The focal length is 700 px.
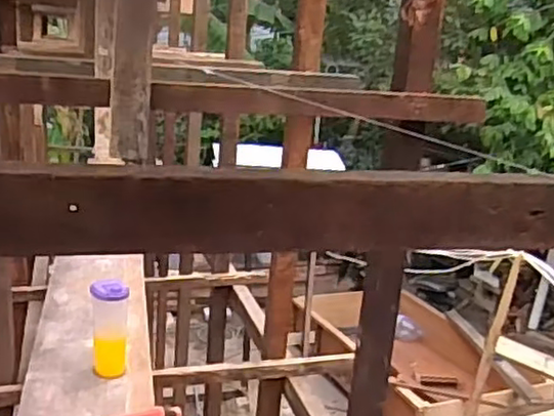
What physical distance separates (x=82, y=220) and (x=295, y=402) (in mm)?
1521

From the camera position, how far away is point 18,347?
6.908 feet

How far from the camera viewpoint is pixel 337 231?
0.37 m

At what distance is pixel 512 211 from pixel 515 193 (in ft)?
0.04

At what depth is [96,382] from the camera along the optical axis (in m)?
1.62

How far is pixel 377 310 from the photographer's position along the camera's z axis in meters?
1.23

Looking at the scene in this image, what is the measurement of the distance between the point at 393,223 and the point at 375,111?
2.556 feet

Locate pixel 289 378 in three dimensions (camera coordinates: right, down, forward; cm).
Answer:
(3.4, 44.8, 182.3)

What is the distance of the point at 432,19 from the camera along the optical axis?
1100 mm

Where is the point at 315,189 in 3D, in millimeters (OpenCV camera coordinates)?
(20, -10, 360)

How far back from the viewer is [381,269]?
1.21 metres

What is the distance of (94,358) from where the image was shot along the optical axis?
1.68 meters

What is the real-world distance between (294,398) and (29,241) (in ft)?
5.03

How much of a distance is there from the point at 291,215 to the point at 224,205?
0.04 meters

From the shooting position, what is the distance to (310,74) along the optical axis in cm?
165.2

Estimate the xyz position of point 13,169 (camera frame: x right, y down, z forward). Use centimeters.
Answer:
(-11.8, -1.7, 31.8)

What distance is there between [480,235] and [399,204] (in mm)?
58

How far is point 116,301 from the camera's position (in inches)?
63.58
